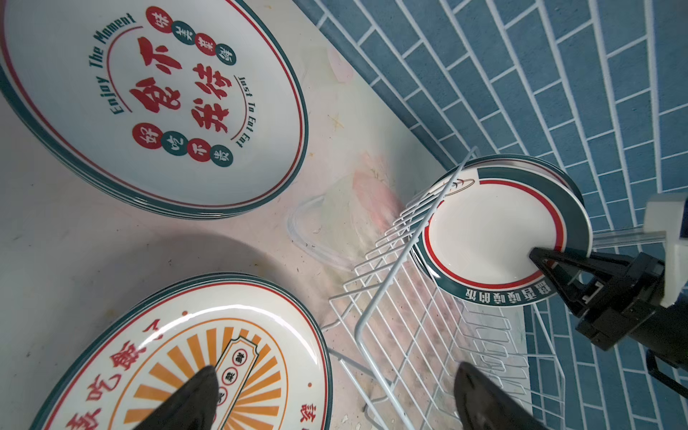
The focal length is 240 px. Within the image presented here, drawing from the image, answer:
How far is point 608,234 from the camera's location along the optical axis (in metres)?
0.688

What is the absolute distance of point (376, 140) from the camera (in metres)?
0.393

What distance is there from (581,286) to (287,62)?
15.72 inches

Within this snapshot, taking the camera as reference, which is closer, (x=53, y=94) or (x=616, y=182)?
(x=53, y=94)

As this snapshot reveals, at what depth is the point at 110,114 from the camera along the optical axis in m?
0.166

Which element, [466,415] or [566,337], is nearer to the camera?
[466,415]

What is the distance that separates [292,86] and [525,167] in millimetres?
273

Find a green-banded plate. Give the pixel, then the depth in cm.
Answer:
(484, 238), 33.7 cm

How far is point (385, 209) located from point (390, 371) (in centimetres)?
21.5

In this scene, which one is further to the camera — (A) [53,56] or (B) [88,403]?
(A) [53,56]

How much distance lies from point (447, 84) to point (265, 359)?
474 millimetres

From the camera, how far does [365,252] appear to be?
33.3 centimetres

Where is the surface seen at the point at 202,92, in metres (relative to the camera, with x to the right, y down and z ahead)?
(-0.115, -0.116, 0.209)

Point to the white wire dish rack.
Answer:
(375, 297)

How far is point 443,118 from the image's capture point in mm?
473

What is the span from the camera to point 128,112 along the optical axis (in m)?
0.174

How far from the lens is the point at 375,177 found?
0.376 meters

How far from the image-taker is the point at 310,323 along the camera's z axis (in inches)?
8.46

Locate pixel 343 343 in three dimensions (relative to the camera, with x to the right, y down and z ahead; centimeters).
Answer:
(1.0, 11.9, 28.3)
